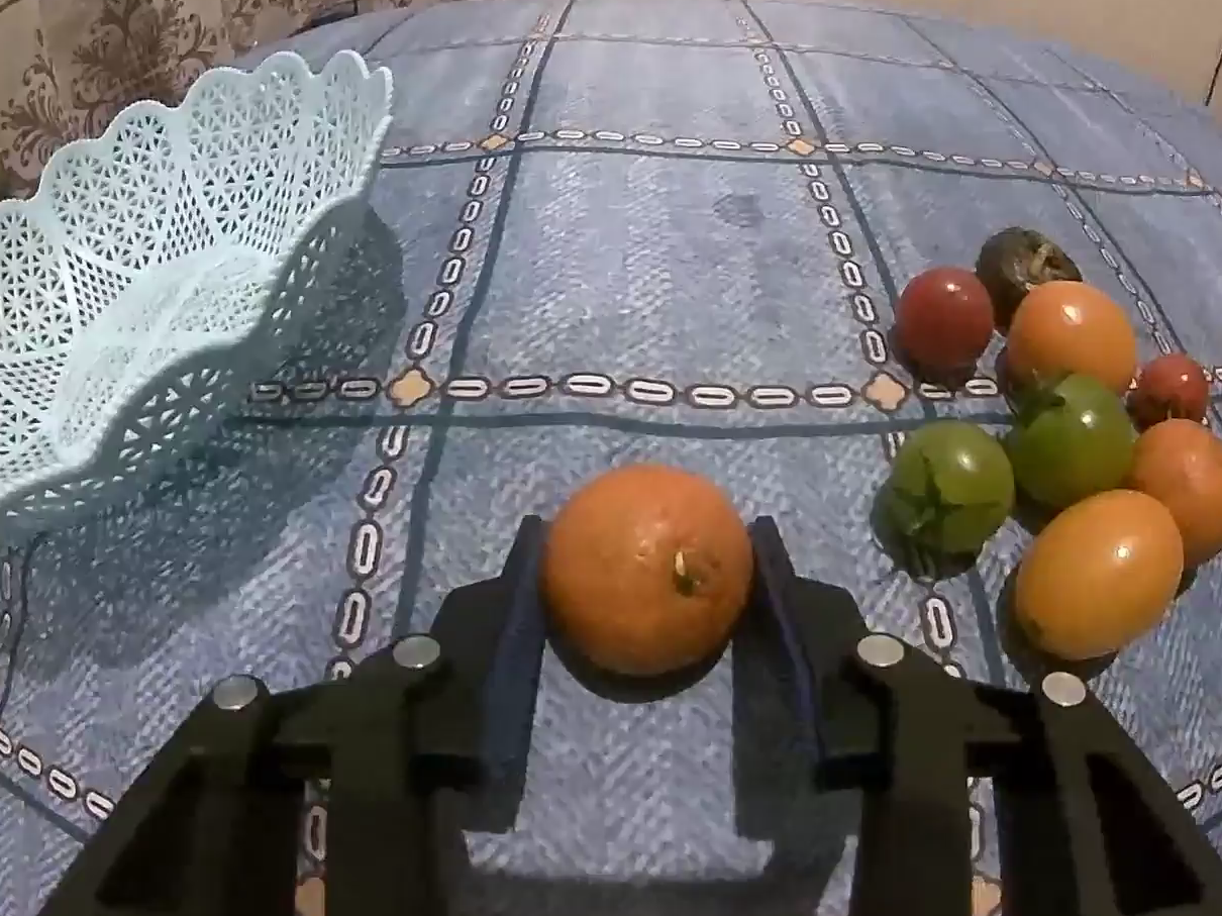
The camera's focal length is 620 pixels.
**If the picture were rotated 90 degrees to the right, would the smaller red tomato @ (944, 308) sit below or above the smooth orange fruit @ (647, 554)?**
Below

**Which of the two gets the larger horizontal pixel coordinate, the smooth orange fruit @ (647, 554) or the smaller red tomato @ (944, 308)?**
The smaller red tomato

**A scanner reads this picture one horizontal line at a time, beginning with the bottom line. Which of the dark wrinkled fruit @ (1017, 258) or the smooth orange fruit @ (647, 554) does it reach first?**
The smooth orange fruit

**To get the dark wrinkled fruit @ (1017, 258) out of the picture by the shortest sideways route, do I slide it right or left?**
Right

